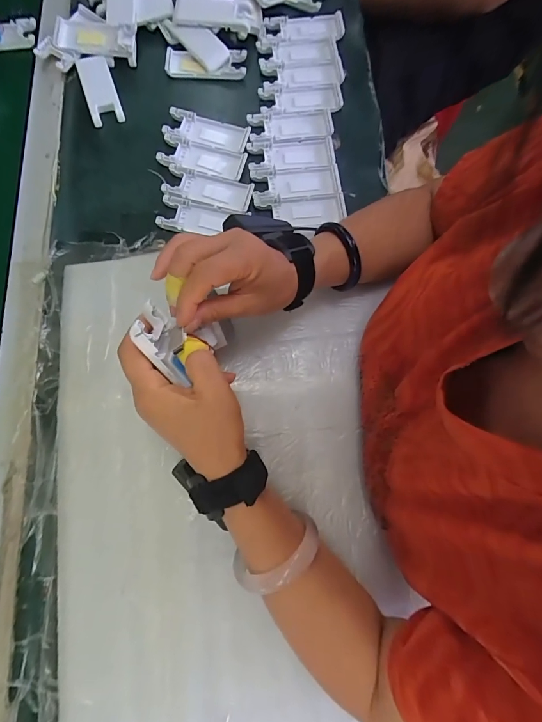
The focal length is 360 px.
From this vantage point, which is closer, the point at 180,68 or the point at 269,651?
the point at 269,651

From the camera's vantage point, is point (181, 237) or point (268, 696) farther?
point (268, 696)

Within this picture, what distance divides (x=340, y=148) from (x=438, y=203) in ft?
0.540

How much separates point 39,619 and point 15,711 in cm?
6.5

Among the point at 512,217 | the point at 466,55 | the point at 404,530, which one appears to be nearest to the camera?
the point at 512,217

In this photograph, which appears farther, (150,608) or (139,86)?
(139,86)

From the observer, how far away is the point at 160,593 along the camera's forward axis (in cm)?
32.3

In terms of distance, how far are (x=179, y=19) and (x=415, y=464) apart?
23.10 inches

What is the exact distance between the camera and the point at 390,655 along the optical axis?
0.260 m

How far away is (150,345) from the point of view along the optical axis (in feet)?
0.796

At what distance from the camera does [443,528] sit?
24.5 centimetres

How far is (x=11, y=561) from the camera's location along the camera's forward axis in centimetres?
31.5

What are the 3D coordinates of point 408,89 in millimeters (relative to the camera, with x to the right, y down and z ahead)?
(283, -570, 724)

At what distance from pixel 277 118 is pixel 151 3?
0.785 feet

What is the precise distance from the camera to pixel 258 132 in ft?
1.378

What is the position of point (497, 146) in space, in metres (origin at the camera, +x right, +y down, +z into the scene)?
(0.183, -0.178, 0.294)

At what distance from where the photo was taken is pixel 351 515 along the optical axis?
36.1 centimetres

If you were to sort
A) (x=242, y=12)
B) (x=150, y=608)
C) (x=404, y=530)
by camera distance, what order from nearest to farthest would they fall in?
1. (x=404, y=530)
2. (x=150, y=608)
3. (x=242, y=12)

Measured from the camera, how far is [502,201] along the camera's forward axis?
0.793 ft

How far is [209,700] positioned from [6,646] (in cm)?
18.0

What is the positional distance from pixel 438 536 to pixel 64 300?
1.285 ft

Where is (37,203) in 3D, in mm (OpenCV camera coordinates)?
(-273, -185, 378)

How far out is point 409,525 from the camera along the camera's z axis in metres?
0.278
